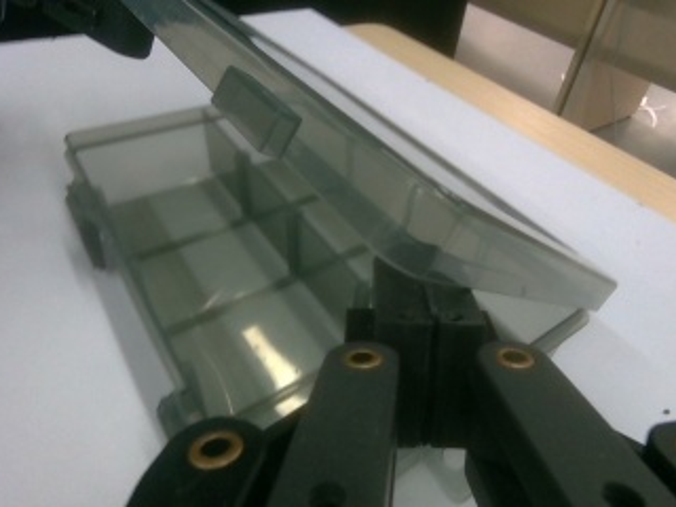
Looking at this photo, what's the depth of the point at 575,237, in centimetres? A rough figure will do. Its depth is about 25 cm.
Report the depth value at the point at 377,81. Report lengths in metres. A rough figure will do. 0.38 m.
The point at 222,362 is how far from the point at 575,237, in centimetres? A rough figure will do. Best guess: 19 cm.
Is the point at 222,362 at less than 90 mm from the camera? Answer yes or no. No.
